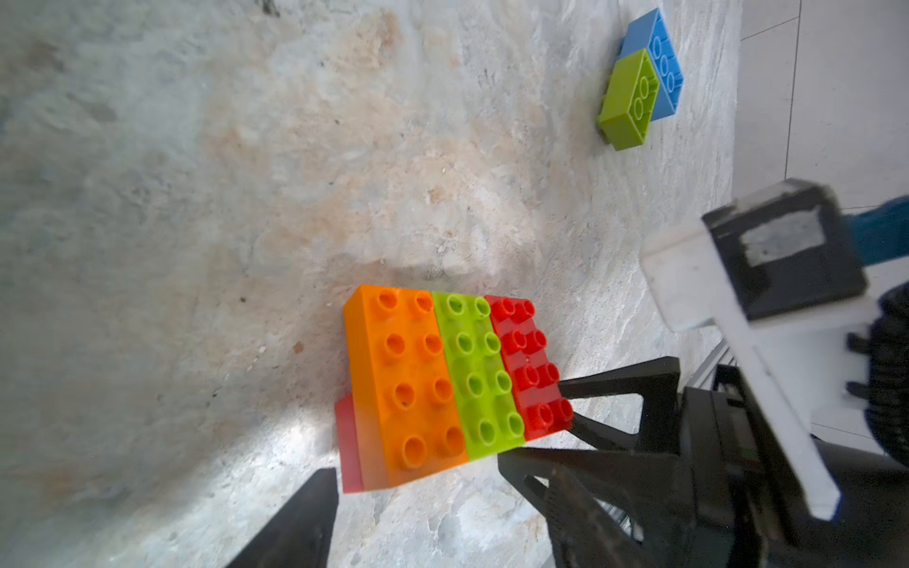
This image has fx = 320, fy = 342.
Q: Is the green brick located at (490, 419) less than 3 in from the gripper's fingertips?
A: yes
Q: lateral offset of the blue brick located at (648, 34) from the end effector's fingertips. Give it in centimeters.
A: right by 13.9 cm
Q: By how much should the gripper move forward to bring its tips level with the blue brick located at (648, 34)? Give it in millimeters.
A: 203 mm
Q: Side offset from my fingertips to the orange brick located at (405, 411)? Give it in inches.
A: left by 0.5 in
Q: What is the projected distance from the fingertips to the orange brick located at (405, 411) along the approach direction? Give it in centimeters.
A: 1.3 cm
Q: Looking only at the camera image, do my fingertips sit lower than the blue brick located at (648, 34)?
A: yes
